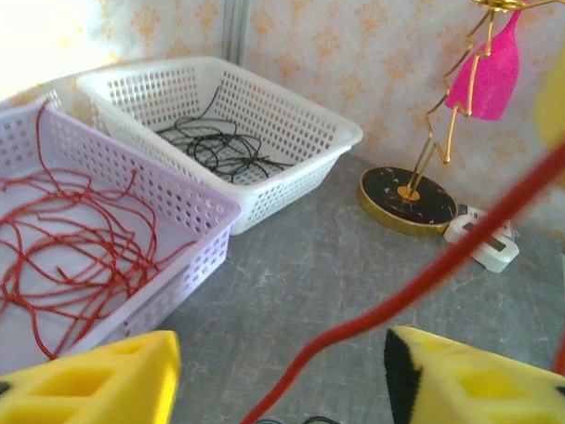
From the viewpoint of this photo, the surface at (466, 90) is 0.44m away.
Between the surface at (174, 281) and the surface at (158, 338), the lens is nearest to the surface at (158, 338).
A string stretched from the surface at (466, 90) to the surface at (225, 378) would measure 0.42m.
